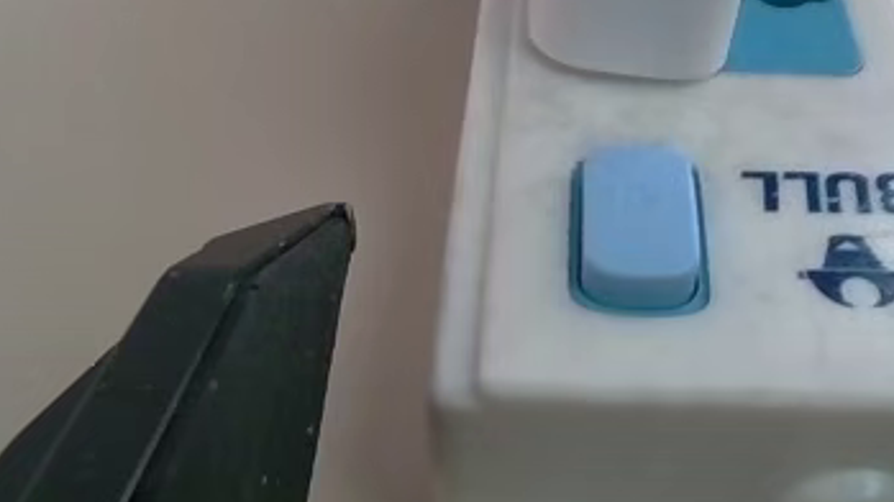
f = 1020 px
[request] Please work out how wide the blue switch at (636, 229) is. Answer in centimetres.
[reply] around 1.2 cm
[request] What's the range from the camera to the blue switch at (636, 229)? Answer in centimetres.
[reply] around 9.6 cm
